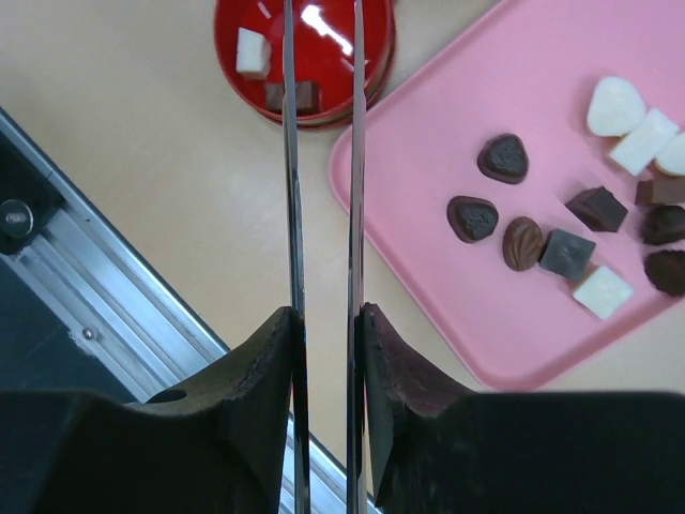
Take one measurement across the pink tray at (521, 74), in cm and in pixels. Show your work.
Physical size ≈ 17.1 cm
Opposite edges: (366, 194), (633, 194)
Apparent size = 633 - 366 = 267 px
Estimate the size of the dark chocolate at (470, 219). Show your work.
Physical size ≈ 3.2 cm
Opposite edges: (447, 219), (498, 219)
Apparent size = 498 - 447 = 51 px
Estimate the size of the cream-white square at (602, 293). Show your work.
Physical size ≈ 2.7 cm
Opposite edges: (588, 308), (619, 277)
Apparent size = sqrt((619 - 588)^2 + (308 - 277)^2) = 44 px
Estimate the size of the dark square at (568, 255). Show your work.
Physical size ≈ 2.7 cm
Opposite edges: (546, 247), (587, 263)
Apparent size = sqrt((587 - 546)^2 + (263 - 247)^2) = 44 px
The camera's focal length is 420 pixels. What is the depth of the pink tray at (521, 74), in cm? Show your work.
Distance from the camera = focal length * physical size / apparent size = 420 * 17.1 / 267 = 26.9 cm
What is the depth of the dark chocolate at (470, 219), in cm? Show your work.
Distance from the camera = focal length * physical size / apparent size = 420 * 3.2 / 51 = 26.4 cm
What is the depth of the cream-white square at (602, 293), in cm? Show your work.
Distance from the camera = focal length * physical size / apparent size = 420 * 2.7 / 44 = 25.8 cm
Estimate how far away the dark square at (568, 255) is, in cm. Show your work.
Distance from the camera = focal length * physical size / apparent size = 420 * 2.7 / 44 = 25.8 cm
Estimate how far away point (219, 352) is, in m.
0.329
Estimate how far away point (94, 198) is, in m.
0.323
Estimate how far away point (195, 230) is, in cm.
31.5
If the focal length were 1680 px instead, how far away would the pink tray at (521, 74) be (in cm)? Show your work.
Distance from the camera = focal length * physical size / apparent size = 1680 * 17.1 / 267 = 107.6 cm
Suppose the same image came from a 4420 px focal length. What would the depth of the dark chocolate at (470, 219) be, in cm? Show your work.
Distance from the camera = focal length * physical size / apparent size = 4420 * 3.2 / 51 = 277.3 cm
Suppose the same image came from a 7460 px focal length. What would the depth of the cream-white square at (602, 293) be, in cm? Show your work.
Distance from the camera = focal length * physical size / apparent size = 7460 * 2.7 / 44 = 457.8 cm
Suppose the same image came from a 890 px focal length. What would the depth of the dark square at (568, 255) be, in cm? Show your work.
Distance from the camera = focal length * physical size / apparent size = 890 * 2.7 / 44 = 54.6 cm
